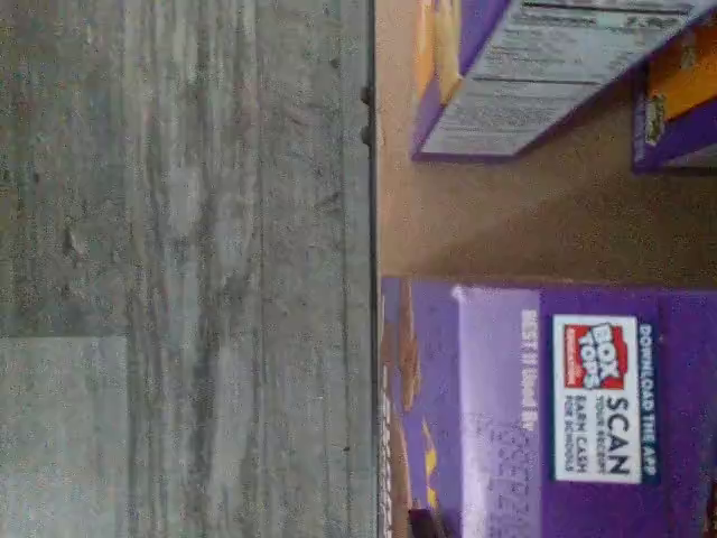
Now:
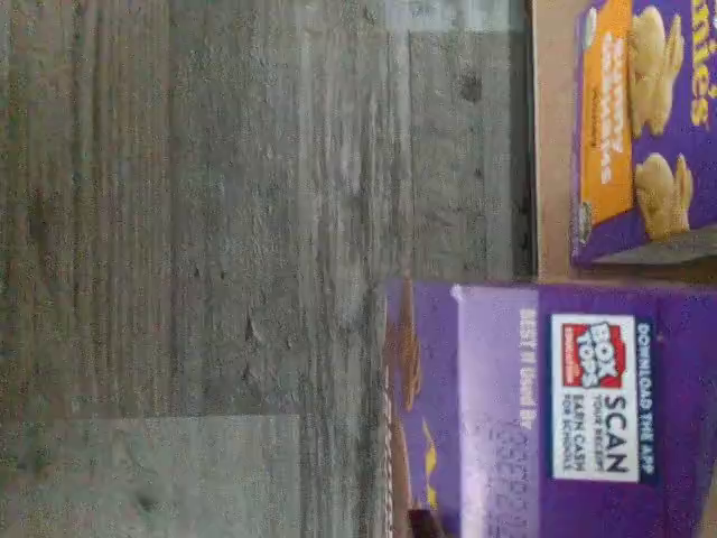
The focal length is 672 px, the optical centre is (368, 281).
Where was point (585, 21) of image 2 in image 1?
out of view
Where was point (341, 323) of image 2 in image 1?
[174, 235]
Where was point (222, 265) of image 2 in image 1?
[36, 166]
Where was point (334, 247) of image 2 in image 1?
[167, 147]
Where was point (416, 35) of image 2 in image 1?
out of view
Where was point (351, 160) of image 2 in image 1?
[185, 47]
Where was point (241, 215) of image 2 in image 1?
[57, 110]
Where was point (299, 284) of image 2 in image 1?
[126, 189]
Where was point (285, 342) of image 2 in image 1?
[110, 256]
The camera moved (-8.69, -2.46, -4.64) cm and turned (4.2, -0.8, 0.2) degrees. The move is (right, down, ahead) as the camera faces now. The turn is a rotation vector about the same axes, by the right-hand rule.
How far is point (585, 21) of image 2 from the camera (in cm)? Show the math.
Same point in image 1: out of view, so can't triangulate
Depth by eye ≈ 36.1 cm
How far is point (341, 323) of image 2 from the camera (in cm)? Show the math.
Same point in image 1: (174, 235)
Lens distortion: small
Corrected for the turn = (174, 235) rotated by (-4.2, 0.8, -0.2) degrees = (184, 285)
Parallax in x = 184 − 341 = -157 px
Pixels from centre = 184 − 368 = -184 px
Depth = (focal length × move right − pixels from centre × move ahead) ÷ parallax = (672 × (-8.69) − (-184) × (-4.64)) ÷ (-157) = (-5839.68 − 853.76) ÷ (-157) = -6693.44 ÷ (-157) = 42.6 cm
